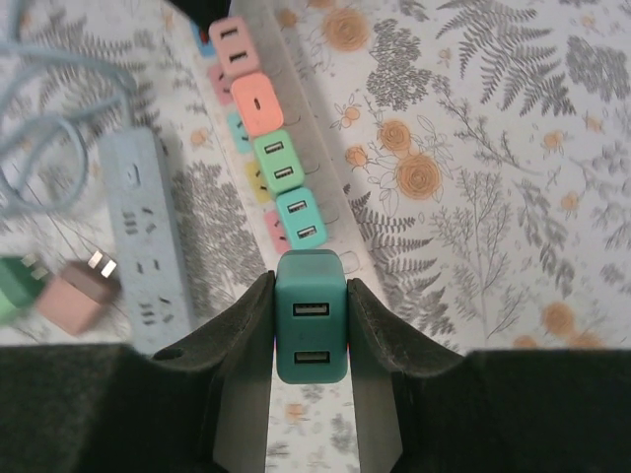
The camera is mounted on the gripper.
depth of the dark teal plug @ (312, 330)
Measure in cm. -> around 13.6 centimetres
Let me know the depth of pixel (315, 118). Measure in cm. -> around 34.0 centimetres
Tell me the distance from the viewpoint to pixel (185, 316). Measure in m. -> around 0.294 metres
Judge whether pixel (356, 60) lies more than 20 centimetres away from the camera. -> yes
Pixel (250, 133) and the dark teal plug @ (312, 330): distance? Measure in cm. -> around 16.7 centimetres
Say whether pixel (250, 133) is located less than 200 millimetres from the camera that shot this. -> no
